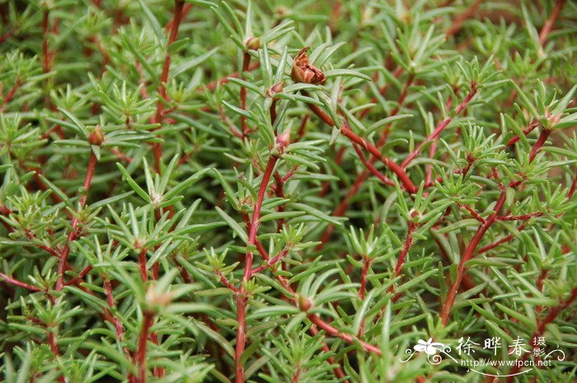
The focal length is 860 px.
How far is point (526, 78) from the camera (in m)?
0.333
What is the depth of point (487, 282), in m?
0.287
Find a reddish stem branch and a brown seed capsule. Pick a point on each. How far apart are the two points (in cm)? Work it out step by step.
Reddish stem branch: pixel (480, 235), depth ~ 27.2 cm
Brown seed capsule: pixel (306, 69), depth ~ 26.5 cm
Gap in the image plane ~ 7.6 cm
Depth gap = 27.2 - 26.5 = 0.7 cm
Total distance = sqrt(gap in the image plane**2 + depth gap**2) = sqrt(7.6**2 + 0.7**2) = 7.6 cm
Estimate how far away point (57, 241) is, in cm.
27.8
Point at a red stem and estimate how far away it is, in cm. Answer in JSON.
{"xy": [76, 221], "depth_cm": 28.0}
